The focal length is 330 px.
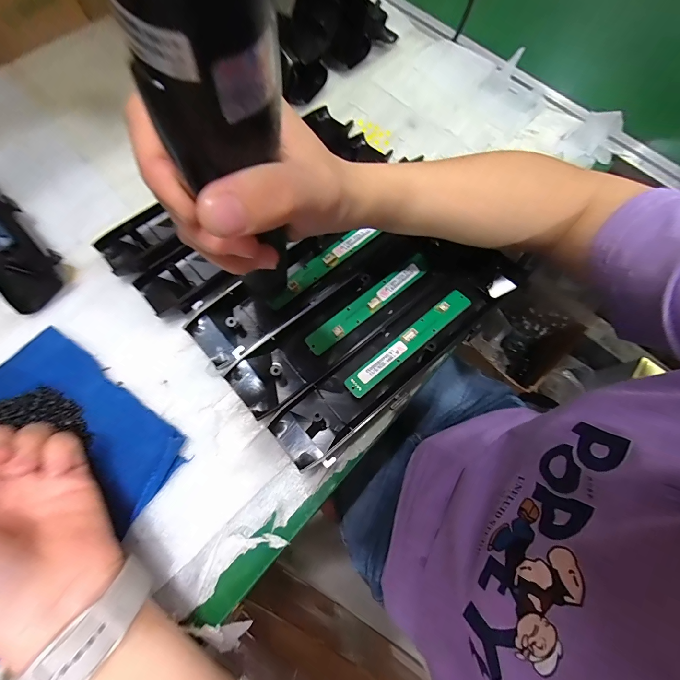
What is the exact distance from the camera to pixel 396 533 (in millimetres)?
375

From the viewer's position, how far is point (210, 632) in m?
0.230

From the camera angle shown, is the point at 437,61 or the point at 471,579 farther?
the point at 437,61

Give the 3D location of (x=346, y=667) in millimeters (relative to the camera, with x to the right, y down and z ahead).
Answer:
(13, 596, 605)

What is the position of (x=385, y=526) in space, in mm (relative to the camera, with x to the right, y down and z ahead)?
(56, 229, 407)

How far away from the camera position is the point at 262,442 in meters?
0.267

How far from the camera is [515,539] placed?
0.225 m

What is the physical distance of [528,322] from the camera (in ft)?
3.139

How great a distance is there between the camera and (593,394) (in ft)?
0.859

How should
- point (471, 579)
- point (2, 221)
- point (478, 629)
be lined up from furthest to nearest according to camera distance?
point (2, 221), point (471, 579), point (478, 629)

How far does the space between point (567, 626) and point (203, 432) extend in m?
0.258

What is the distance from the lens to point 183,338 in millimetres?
289

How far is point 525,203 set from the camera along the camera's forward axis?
234 mm

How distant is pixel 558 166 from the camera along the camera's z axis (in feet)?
0.848

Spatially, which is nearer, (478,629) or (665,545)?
(665,545)

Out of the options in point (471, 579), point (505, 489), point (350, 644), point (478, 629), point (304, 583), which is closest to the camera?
point (478, 629)

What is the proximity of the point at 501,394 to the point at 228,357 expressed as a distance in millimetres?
389

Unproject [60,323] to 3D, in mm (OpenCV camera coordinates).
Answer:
(-238, -14, 284)

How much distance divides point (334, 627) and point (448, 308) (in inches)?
31.79

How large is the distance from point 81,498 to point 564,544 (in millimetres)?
289

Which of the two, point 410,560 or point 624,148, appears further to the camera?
point 624,148

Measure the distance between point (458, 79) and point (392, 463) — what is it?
19.36 inches

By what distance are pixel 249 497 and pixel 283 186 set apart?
8.91 inches
